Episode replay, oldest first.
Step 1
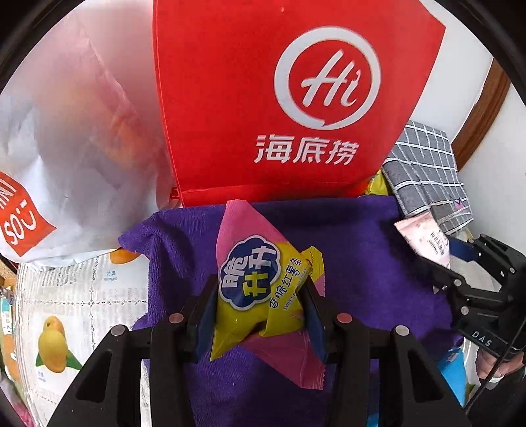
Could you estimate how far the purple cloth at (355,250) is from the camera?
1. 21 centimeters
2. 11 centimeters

1

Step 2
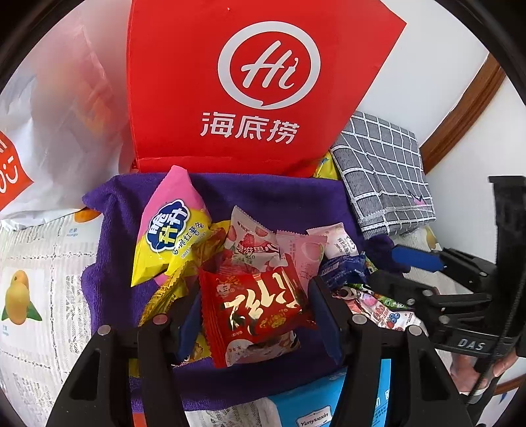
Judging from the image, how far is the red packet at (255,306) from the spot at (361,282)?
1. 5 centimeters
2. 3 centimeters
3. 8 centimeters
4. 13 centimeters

4

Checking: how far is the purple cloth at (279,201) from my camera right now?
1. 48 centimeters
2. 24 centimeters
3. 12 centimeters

2

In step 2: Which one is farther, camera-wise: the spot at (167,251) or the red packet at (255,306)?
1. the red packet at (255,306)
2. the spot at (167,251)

2

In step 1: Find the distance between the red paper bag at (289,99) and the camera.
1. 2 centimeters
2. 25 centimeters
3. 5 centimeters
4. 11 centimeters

4

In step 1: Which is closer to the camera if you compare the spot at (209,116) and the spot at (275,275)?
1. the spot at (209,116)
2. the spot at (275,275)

2

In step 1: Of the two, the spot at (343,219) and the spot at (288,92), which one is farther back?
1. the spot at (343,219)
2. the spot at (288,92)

1

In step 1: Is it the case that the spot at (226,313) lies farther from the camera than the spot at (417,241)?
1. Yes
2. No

2

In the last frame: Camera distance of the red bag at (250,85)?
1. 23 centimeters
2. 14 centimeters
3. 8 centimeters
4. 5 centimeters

2

